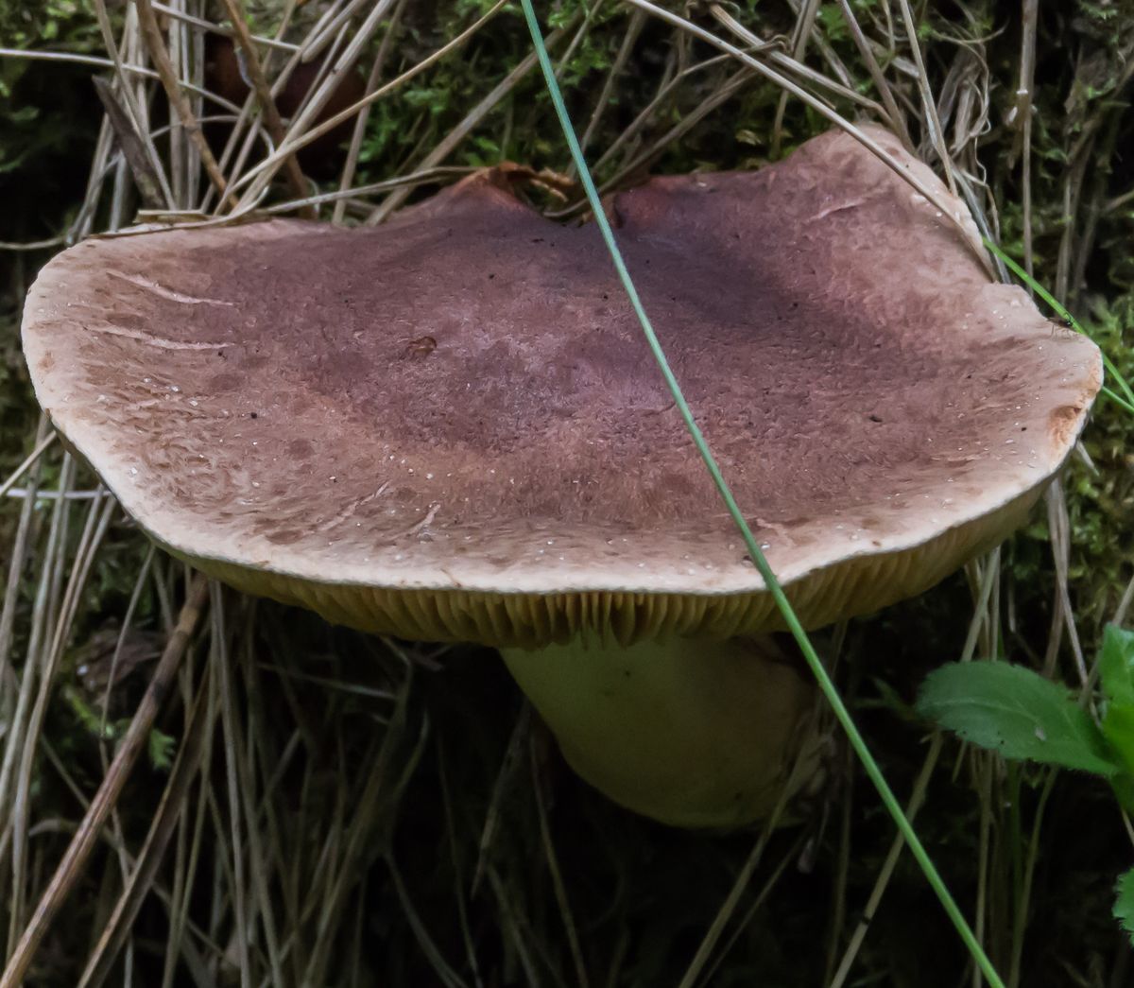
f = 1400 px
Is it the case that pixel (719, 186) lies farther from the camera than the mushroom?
yes
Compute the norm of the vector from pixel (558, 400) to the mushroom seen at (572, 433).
approx. 0.005 m
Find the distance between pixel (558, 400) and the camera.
approx. 0.122 m
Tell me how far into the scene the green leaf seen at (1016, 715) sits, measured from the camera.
approx. 0.122 m
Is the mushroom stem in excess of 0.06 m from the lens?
yes
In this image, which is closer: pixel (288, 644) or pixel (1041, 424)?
pixel (1041, 424)
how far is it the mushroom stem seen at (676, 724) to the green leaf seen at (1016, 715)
approx. 0.032 m
